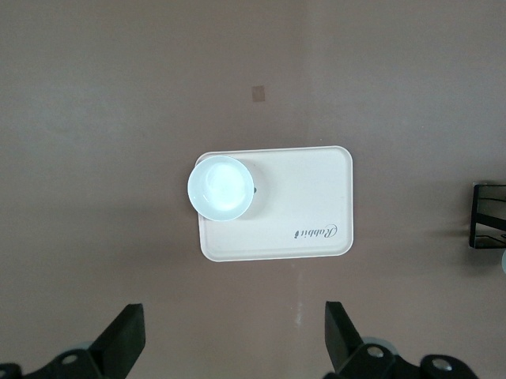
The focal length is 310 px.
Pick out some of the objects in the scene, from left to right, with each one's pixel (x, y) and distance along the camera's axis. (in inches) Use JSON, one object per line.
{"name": "light blue bowl", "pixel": [220, 188], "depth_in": 23.2}
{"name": "white rectangular tray", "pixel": [301, 206], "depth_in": 24.1}
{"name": "black metal rack", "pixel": [488, 222], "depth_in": 22.6}

